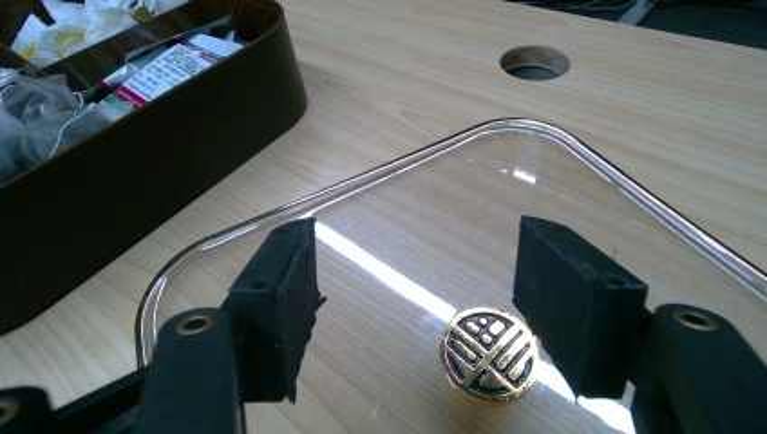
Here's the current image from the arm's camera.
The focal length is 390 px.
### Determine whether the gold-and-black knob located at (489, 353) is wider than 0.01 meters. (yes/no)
Yes

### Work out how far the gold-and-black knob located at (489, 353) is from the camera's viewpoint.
Around 13.0 centimeters.

